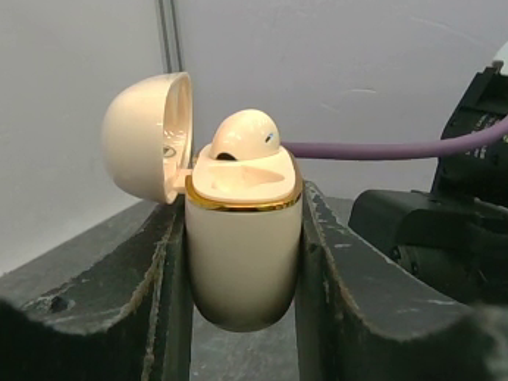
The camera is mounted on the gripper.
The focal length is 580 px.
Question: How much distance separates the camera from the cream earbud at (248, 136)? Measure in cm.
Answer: 12.7cm.

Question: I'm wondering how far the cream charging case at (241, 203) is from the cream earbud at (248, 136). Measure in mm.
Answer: The distance is about 23mm.

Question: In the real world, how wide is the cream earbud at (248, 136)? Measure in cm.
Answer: About 1.4cm across.

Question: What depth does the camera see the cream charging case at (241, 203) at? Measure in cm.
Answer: 10.8cm or so.

